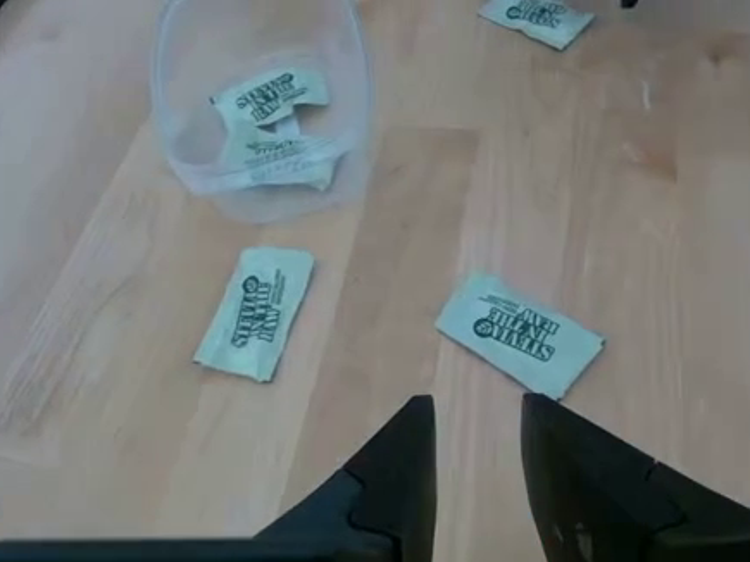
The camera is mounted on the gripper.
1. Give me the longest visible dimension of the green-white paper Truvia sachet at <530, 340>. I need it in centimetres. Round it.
Probably 6 centimetres.
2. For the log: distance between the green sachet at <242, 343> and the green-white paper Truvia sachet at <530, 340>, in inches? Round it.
approx 5 inches
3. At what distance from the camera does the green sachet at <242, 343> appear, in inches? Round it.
The green sachet at <242, 343> sits about 9 inches away.
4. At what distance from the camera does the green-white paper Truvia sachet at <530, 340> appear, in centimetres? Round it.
I'd say 22 centimetres.
